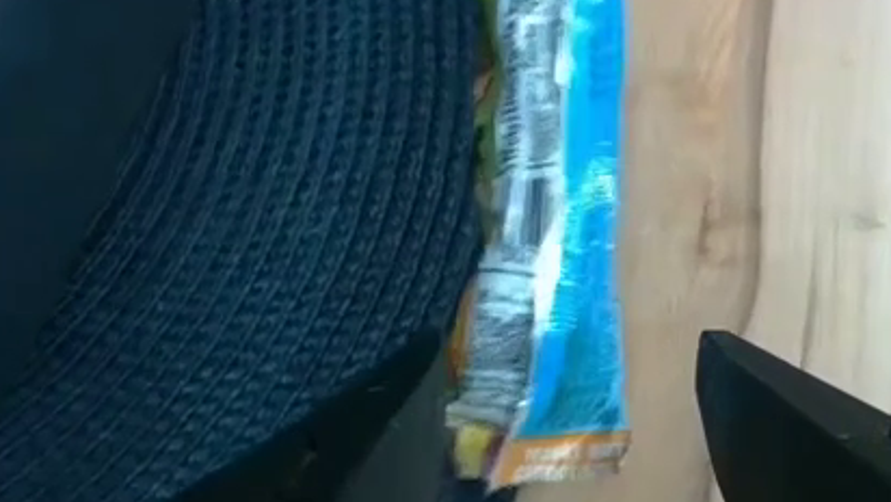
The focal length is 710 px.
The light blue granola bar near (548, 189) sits 31 mm from the gripper's fingertips.
